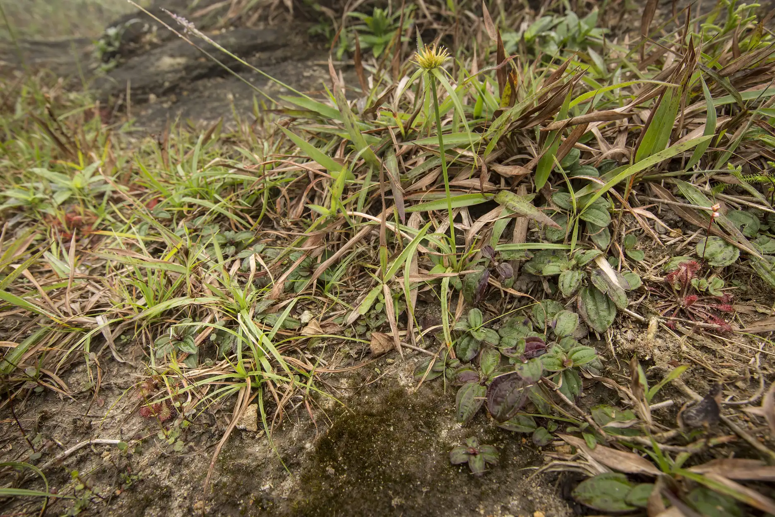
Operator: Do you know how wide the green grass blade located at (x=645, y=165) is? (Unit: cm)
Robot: 0.7
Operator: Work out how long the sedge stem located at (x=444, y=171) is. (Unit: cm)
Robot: 13.4
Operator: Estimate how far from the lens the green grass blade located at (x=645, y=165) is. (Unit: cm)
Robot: 33.9
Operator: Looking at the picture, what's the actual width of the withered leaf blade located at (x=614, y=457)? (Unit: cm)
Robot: 1.1
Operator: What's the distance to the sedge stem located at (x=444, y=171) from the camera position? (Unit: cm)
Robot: 31.0
